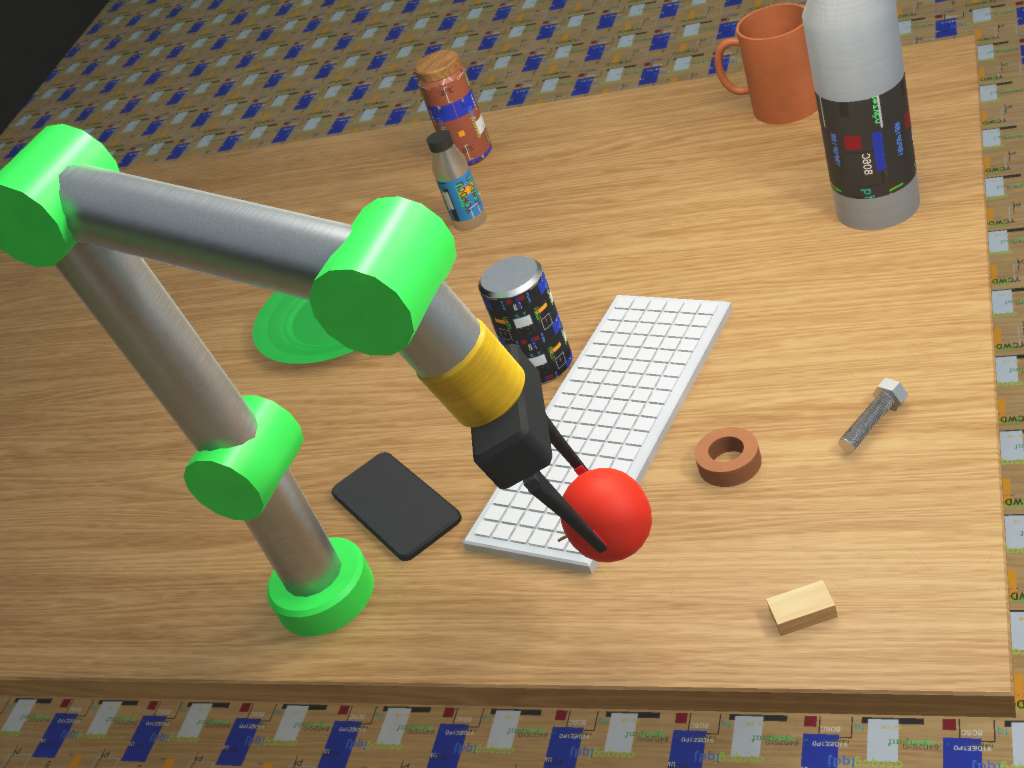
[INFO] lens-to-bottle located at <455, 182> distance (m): 1.56
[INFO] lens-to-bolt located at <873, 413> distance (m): 1.13
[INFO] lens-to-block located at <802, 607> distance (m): 1.01
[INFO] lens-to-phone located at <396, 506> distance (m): 1.24
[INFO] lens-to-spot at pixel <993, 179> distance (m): 2.44
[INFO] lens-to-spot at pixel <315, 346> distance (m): 1.50
